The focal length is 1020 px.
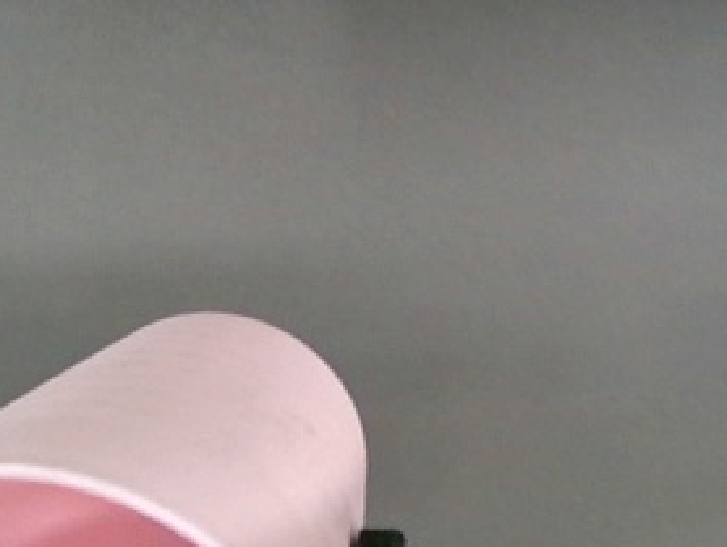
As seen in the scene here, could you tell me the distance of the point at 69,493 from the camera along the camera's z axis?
0.20 meters

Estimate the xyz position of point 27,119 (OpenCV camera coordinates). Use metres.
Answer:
(-0.143, -0.066, 0.431)

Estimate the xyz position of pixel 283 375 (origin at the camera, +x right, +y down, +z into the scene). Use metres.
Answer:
(-0.014, 0.018, 0.186)

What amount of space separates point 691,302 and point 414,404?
12.7 cm

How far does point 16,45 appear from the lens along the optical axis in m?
0.43

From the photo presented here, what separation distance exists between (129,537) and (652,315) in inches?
11.06

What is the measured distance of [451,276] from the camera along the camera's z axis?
433 mm

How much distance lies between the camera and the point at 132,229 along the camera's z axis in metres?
0.44

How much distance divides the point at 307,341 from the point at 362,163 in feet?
0.27

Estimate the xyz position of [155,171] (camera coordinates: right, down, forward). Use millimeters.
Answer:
(-88, -44, 432)

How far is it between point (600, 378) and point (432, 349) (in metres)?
0.07

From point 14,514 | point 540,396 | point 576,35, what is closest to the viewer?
point 14,514

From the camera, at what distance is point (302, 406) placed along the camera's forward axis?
0.593ft

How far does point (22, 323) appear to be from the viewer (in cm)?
45.0

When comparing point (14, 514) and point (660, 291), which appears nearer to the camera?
point (14, 514)

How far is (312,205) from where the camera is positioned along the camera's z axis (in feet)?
1.41

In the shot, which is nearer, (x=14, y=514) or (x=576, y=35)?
(x=14, y=514)

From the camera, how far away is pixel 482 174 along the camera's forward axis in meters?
0.42

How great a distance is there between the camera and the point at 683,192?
1.375 ft

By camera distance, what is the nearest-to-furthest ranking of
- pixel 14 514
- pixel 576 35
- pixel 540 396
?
pixel 14 514 → pixel 576 35 → pixel 540 396

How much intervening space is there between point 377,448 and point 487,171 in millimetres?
132

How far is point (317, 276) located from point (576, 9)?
6.09 inches
